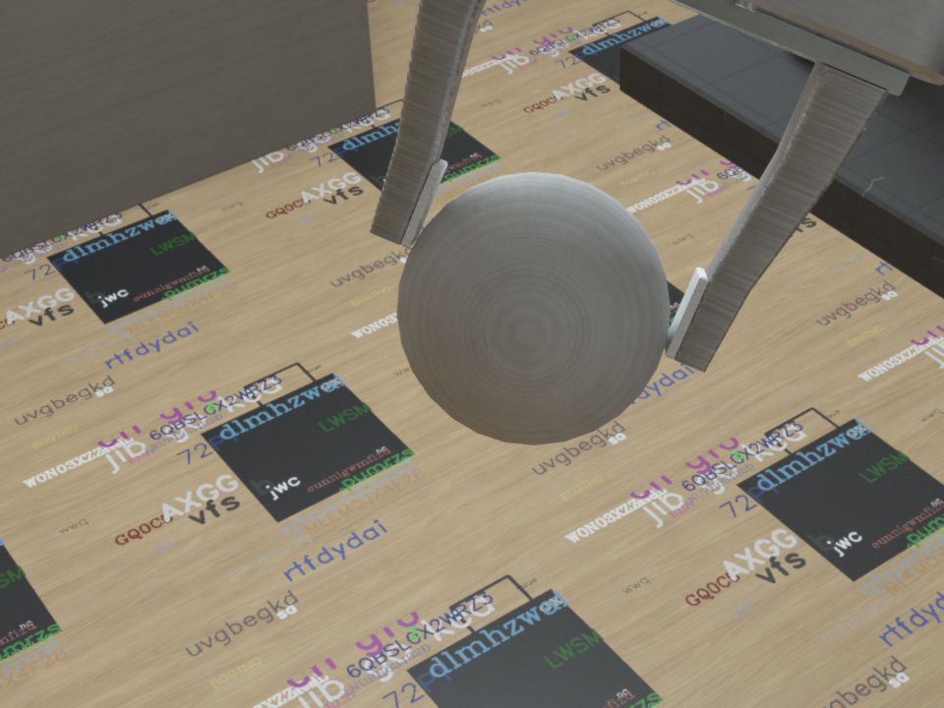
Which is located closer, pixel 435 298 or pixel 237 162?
pixel 435 298

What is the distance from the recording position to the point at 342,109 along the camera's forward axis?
219.5 cm

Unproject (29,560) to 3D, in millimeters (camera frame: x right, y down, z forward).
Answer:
(-429, 201, 1624)

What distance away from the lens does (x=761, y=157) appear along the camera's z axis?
0.811 metres

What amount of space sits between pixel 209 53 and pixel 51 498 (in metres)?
0.621

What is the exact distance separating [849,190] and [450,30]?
417mm

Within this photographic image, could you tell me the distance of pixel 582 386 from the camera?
38.5 cm

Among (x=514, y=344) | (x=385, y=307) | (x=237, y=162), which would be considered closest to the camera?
(x=514, y=344)

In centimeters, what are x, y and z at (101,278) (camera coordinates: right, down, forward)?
(-43.6, -8.9, 197.2)

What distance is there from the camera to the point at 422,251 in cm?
39.7

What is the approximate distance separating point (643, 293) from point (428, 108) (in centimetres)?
6.7

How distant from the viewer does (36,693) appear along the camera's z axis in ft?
4.913

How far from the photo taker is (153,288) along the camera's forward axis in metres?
1.954

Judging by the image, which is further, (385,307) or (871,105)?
(385,307)

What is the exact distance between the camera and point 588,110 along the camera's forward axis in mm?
2221

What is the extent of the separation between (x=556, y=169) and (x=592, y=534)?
638 millimetres

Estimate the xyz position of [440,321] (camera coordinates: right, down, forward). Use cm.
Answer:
(-0.7, -0.8, 38.7)

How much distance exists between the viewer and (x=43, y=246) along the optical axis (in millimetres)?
2027

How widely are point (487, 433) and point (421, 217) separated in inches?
2.13

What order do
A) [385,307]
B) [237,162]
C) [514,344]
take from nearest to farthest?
1. [514,344]
2. [385,307]
3. [237,162]

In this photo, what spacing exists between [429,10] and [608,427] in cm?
137.0

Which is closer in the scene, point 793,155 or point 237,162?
point 793,155

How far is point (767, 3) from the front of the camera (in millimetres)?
373
